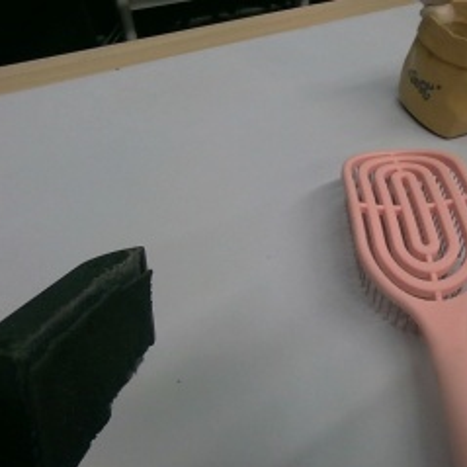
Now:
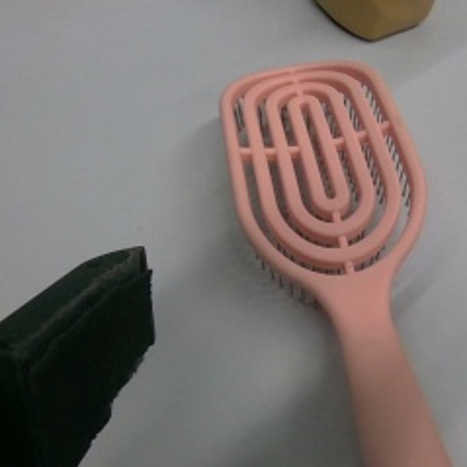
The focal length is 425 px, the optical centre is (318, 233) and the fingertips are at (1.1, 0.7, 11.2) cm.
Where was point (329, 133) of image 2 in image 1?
[424, 199]
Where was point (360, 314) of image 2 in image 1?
[447, 331]
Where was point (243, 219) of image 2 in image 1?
[361, 252]
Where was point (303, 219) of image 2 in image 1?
[405, 258]
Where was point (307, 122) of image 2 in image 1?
[407, 189]
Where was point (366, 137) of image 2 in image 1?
[452, 204]
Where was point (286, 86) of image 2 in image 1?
[389, 164]
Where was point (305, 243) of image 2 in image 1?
[406, 274]
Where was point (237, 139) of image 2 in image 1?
[356, 195]
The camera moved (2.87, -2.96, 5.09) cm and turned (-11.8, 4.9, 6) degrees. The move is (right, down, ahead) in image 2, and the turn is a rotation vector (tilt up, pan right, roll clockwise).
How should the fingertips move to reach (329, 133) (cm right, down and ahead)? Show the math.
In image 1: (424, 199)
Lens distortion: small
Corrected for the turn = (424, 199) rotated by (11.8, -4.9, -6) degrees = (381, 100)
Parallax in x = 381 - 329 = 52 px
Pixels from centre = 381 - 318 = 63 px
Depth = (focal length · move right - pixels from centre · move ahead) / parallax = (425 · 2.87 - 63 · 5.09) / 52 = (1219.75 - 320.67) / 52 = 899.08 / 52 = 17.3 cm
Right of the camera = (x - centre x) · depth / focal length = (329 - 318) · 17.3 / 425 = 0.4 cm
Down from the camera = (y - centre y) · depth / focal length = (133 - 233) · 17.3 / 425 = -4.1 cm
From the fingertips = (right, down, depth) - fingertips = (0.4, -4.1, 17.3) - (1.1, 0.7, 11.2) = (-0.7, -4.8, 6.1) cm
Between the fingers? no
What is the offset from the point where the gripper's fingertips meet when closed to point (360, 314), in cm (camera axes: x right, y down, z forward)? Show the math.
In image 1: (447, 331)
Lens distortion: small
Corrected for the turn = (447, 331) rotated by (11.8, -4.9, -6) degrees = (410, 229)
Parallax in y = 229 - 314 = -85 px
Pixels from centre = 229 - 233 = -4 px
Depth = (focal length · move down - pixels from centre · move ahead) / parallax = (425 · (-2.96) - (-4) · 5.09) / (-85) = (-1258 - (-20.36)) / (-85) = -1237.64 / (-85) = 14.6 cm
Right of the camera = (x - centre x) · depth / focal length = (360 - 318) · 14.6 / 425 = 1.4 cm
Down from the camera = (y - centre y) · depth / focal length = (314 - 233) · 14.6 / 425 = 2.8 cm
From the fingertips = (right, down, depth) - fingertips = (1.4, 2.8, 14.6) - (1.1, 0.7, 11.2) = (0.3, 2.1, 3.4) cm
Between the fingers? no
